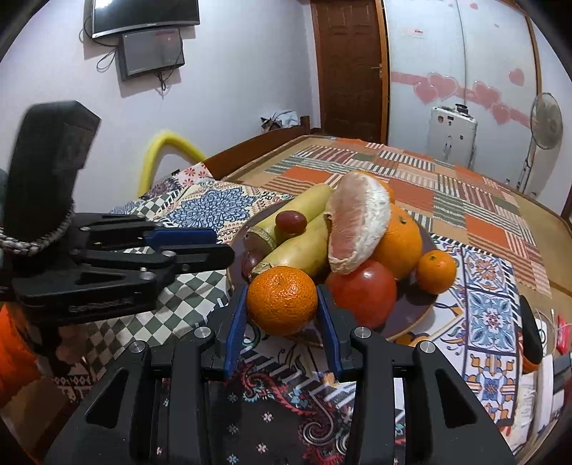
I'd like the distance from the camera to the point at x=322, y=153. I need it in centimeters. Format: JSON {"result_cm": 100.1}
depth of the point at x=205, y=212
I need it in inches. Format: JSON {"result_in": 12.1}
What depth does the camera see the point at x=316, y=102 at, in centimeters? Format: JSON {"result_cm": 242.1}
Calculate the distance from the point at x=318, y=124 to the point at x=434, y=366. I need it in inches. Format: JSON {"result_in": 118.8}
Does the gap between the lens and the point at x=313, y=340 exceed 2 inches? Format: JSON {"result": true}
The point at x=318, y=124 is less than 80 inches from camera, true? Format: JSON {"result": false}
